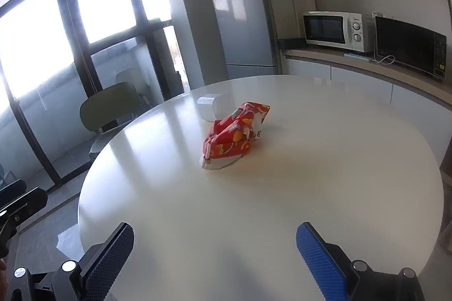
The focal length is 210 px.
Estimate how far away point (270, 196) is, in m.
0.257
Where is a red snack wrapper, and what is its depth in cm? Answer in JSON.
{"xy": [230, 138], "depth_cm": 30.3}
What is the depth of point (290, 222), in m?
0.219
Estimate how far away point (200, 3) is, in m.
1.335
